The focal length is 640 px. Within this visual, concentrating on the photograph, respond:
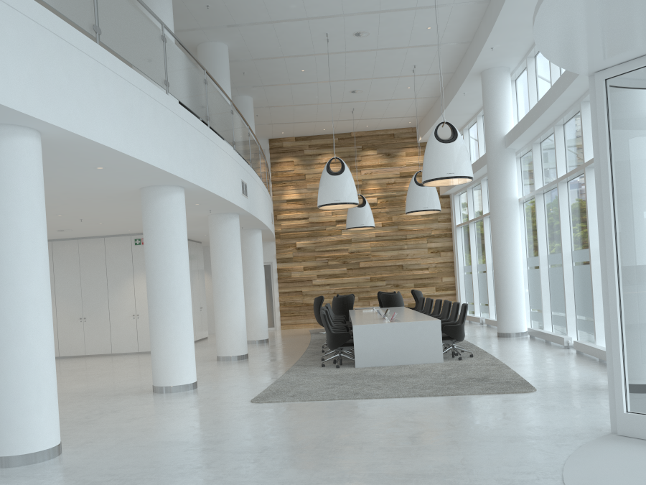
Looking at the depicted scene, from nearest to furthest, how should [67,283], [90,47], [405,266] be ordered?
[90,47] → [67,283] → [405,266]

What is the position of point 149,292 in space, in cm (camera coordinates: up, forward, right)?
(-75, 957, -261)

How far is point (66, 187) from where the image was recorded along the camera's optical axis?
929cm

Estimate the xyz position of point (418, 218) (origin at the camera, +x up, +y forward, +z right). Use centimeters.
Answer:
(83, 2210, 331)

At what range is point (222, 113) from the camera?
12.0 meters

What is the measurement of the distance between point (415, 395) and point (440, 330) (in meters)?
3.10

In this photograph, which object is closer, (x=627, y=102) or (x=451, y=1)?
(x=627, y=102)

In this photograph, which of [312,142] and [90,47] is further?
[312,142]

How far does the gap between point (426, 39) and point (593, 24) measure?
33.8 feet

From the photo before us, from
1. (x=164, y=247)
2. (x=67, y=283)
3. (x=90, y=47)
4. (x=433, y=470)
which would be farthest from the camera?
(x=67, y=283)

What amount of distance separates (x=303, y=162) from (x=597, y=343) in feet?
45.4

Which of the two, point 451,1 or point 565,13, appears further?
point 451,1

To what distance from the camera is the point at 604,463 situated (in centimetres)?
460

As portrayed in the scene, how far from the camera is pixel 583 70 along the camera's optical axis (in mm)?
5491

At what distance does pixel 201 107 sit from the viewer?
414 inches

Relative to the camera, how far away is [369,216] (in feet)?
62.5

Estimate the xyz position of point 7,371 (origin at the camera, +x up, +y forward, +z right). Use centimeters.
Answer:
(-116, 567, -284)

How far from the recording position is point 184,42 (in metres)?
13.6

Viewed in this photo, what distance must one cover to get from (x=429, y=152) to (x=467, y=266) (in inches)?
428

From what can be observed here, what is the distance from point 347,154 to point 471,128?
450cm

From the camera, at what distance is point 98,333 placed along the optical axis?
1632 centimetres

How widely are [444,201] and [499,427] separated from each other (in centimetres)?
1659

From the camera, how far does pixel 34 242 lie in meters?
5.93
